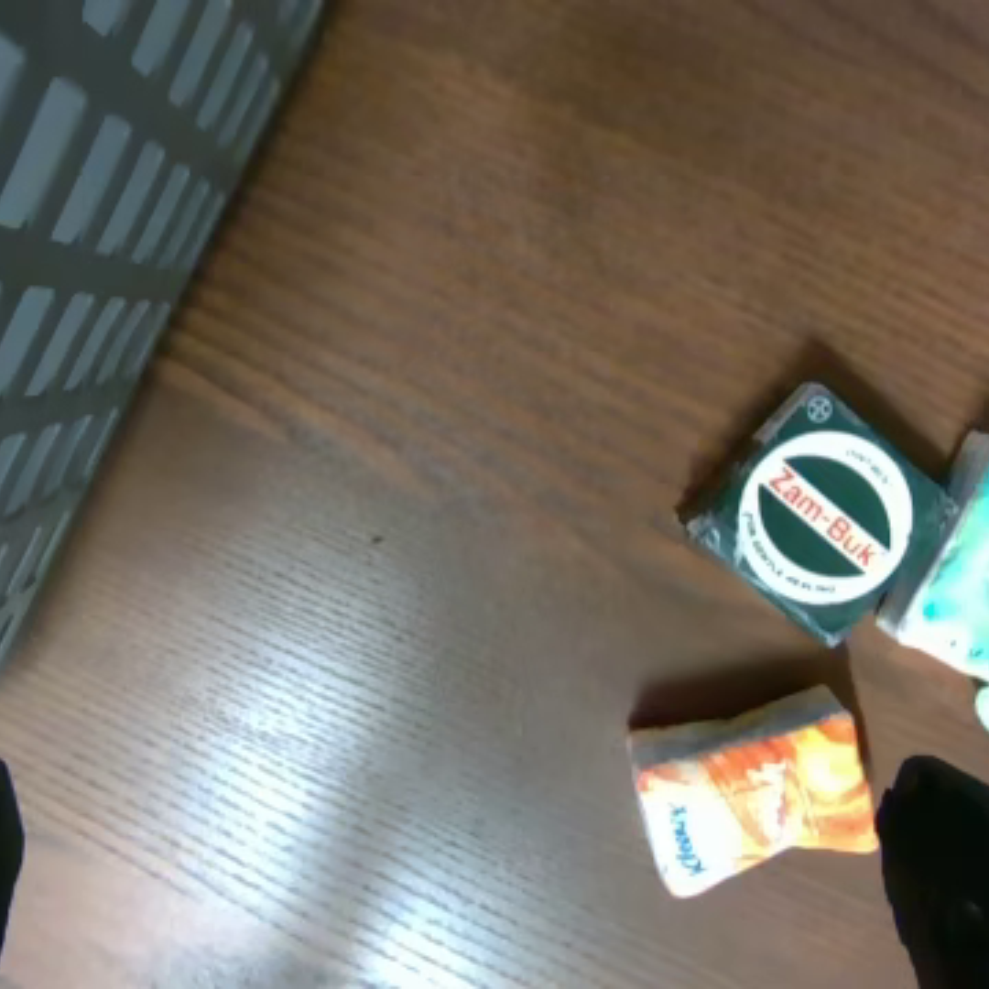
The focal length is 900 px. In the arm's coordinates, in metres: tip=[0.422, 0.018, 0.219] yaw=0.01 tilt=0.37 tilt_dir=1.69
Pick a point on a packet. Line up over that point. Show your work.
Packet: at (748, 781)
Spot straight below the gripper: (462, 534)
Error right in the image: about 0.094 m
Error up in the image: about -0.074 m
Image right, in the arm's axes = (cos(yaw), sin(yaw)) = (cos(0.01), sin(0.01)) = (1.000, 0.010)
Image up, in the arm's axes = (-sin(yaw), cos(yaw)) = (-0.010, 1.000)
Move = error right * image right + error up * image up = 0.094 * (1.000, 0.010) + (-0.074) * (-0.010, 1.000) = (0.095, -0.073) m
New position = tip + move = (0.422, 0.018) + (0.095, -0.073) = (0.517, -0.055) m
Distance to move = sqrt(0.095^2 + (-0.073)^2) = 0.120 m
Lined up already (within 0.02 m)? 0.120 >= 0.02, so no
